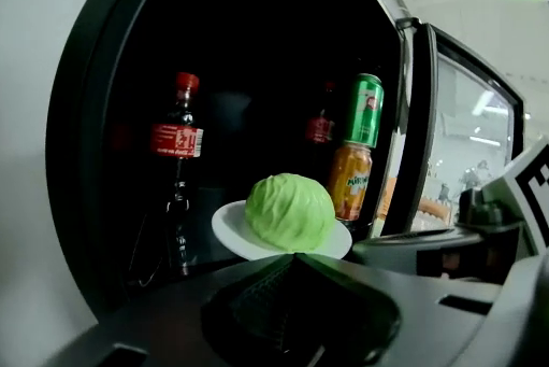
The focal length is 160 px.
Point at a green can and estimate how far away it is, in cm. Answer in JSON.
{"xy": [365, 109], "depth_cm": 20.2}
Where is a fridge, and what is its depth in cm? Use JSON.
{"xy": [332, 20], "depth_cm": 21.4}
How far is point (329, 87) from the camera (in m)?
0.259
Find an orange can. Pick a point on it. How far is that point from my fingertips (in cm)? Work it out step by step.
Where the fingertips would meet: pixel (301, 244), depth ≈ 11.0 cm
Orange can: pixel (350, 169), depth ≈ 21.6 cm
Forward = object depth − fingertip depth = 21.6 − 11.0 = 10.6 cm
Right of the fingertips ≈ 7.5 cm
Down from the fingertips ≈ -5.4 cm
Total distance = √(forward² + right² + down²) = √(10.6² + 7.5² + (-5.4)²) = 14.1 cm
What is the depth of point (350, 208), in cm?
22.2
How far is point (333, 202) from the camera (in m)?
0.232
